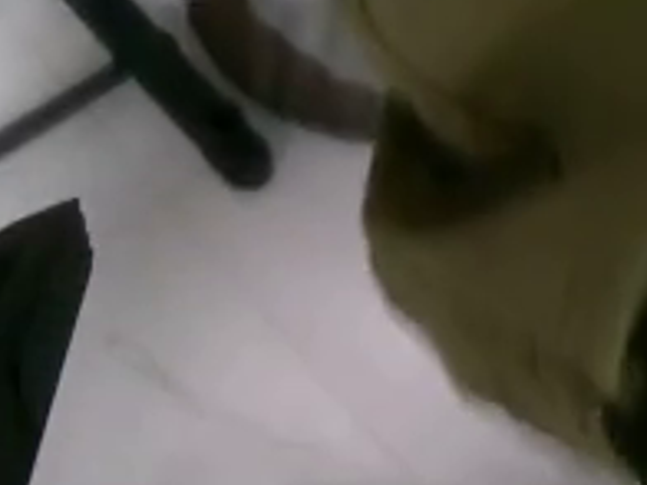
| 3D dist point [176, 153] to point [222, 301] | 13.1 centimetres |
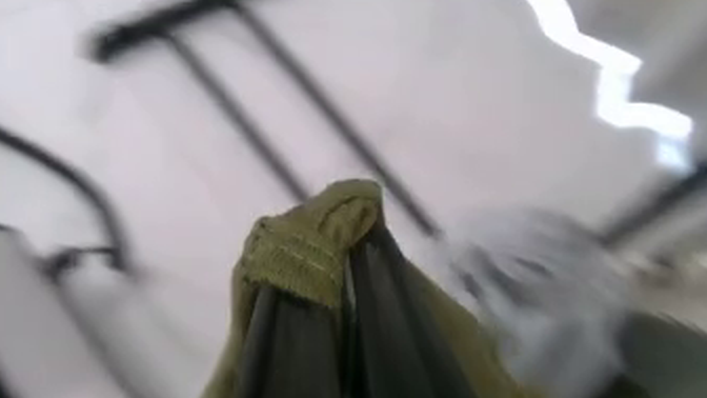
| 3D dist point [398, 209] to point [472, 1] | 52.9 centimetres |
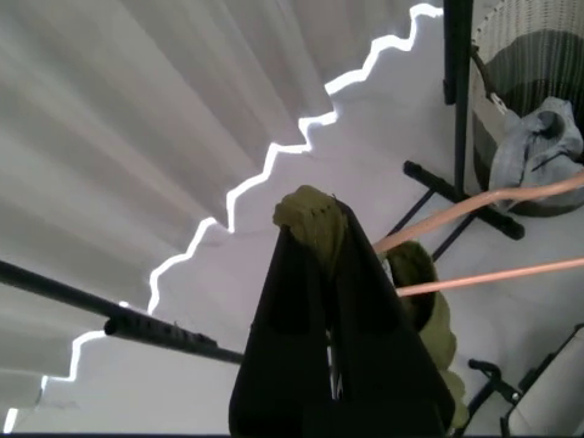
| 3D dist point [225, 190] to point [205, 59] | 49.8 centimetres |
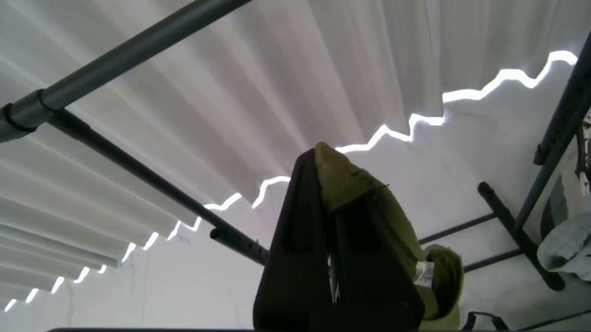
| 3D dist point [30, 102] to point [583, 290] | 139.9 centimetres |
